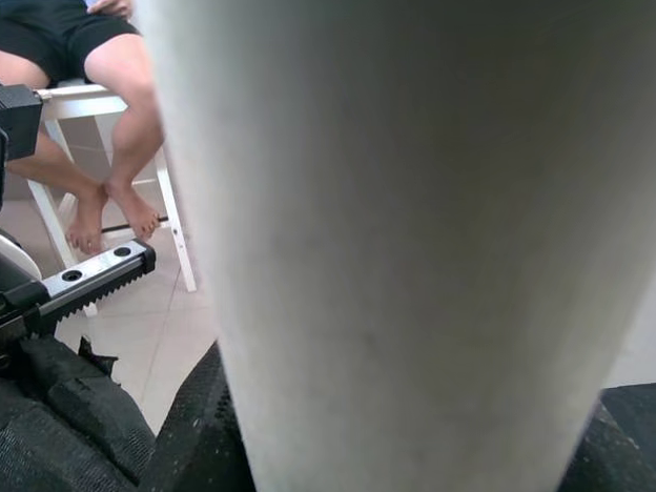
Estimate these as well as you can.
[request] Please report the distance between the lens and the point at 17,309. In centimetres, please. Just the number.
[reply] 12.9
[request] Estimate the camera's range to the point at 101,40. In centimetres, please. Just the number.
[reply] 88.9
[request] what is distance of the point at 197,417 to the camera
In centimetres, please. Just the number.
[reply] 6.5
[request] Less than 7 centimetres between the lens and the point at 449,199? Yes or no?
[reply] Yes.
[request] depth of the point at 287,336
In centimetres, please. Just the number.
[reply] 5.2
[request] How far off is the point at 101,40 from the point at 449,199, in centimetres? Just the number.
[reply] 107.4
